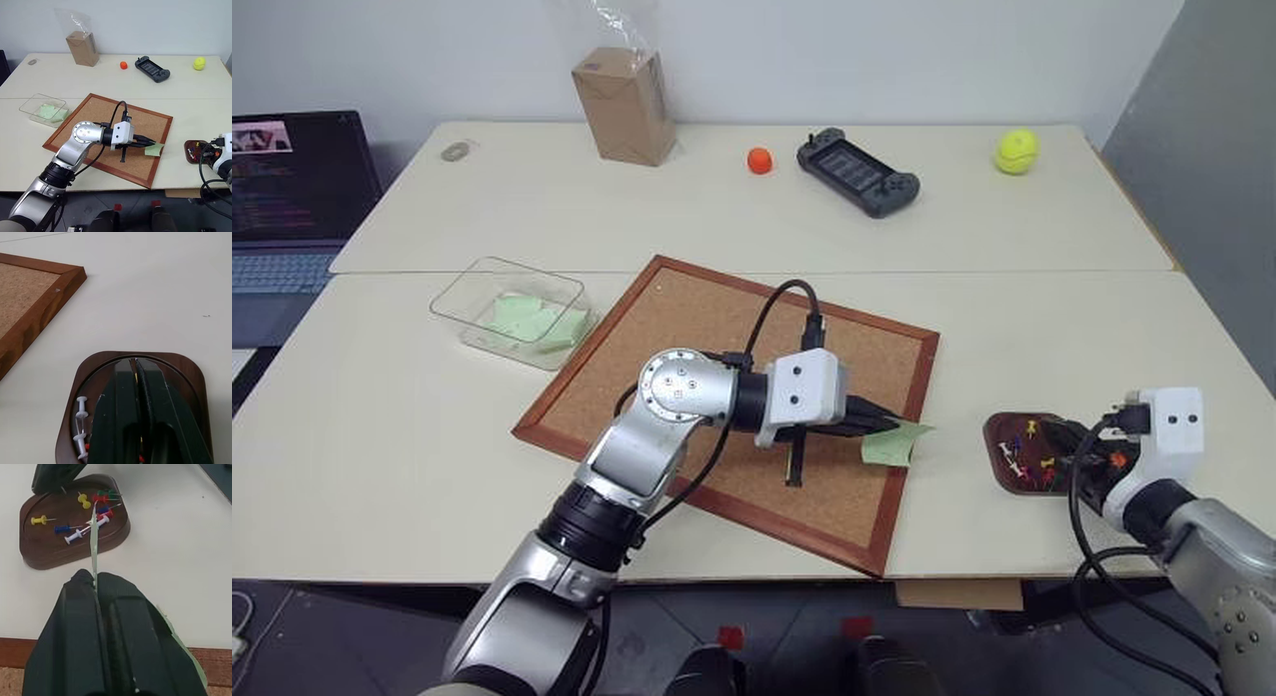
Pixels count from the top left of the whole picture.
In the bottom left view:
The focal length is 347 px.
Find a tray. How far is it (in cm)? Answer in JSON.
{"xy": [41, 540], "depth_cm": 27.3}
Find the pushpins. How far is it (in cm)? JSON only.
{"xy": [86, 502], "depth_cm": 28.1}
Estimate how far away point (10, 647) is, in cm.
20.6
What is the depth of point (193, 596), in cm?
20.5
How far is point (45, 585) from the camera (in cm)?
25.4
